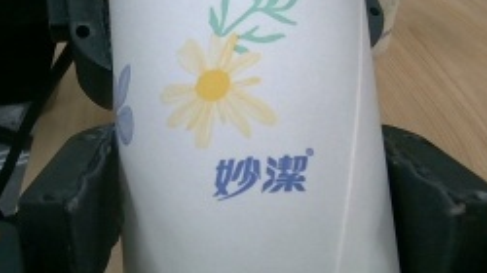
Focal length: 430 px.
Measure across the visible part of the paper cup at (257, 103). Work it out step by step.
Real span ≈ 5.0 cm
Edges: (118, 114), (375, 94)
Span in the image = sqrt((375 - 118)^2 + (114 - 94)^2) = 258 px
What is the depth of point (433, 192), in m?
0.070
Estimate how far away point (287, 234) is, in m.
0.068
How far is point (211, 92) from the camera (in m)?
0.075
